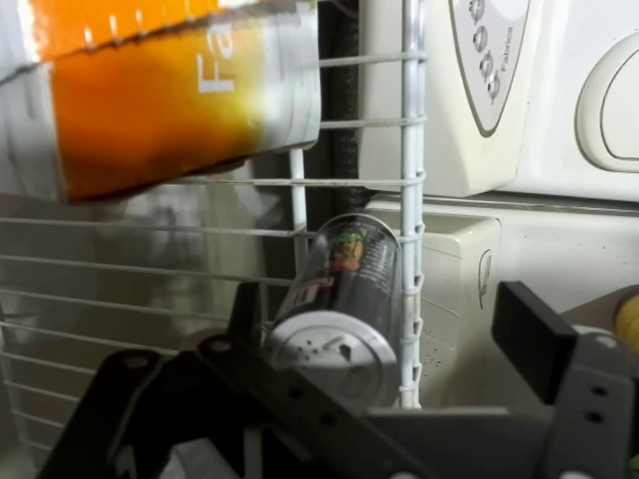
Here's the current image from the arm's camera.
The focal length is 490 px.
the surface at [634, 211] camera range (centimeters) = 47
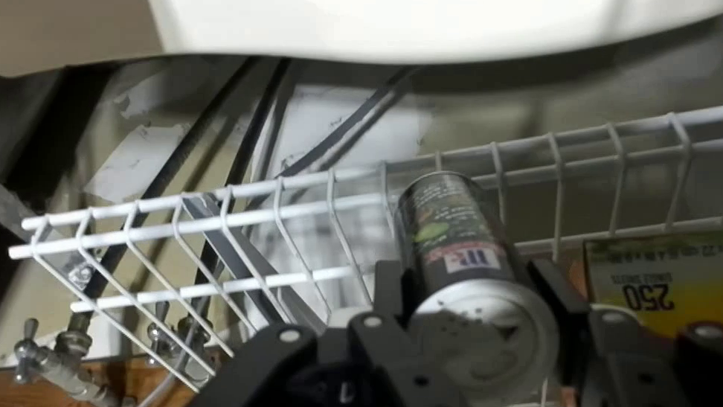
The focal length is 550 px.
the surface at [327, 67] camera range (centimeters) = 86
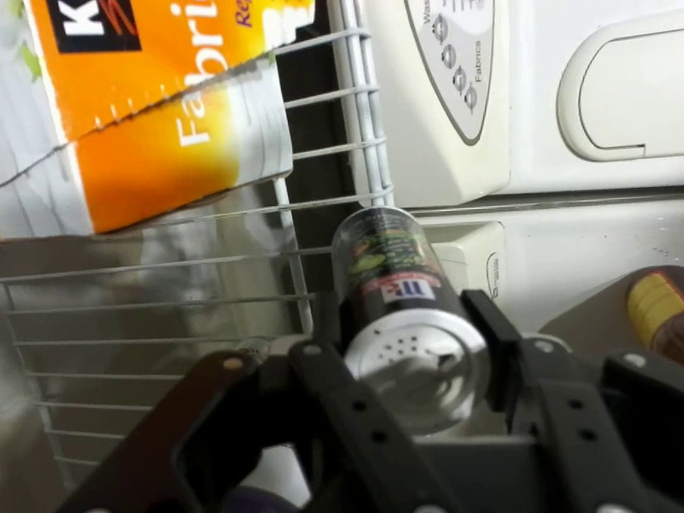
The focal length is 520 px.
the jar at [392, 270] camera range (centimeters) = 16
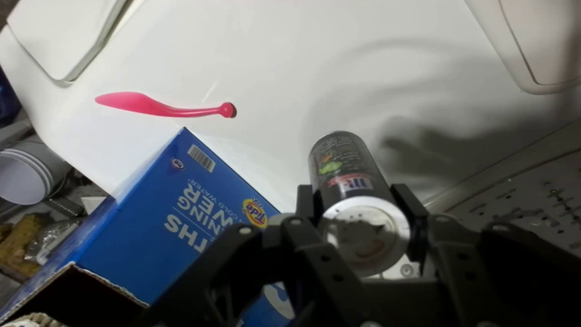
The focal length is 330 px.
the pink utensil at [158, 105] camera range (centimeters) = 44
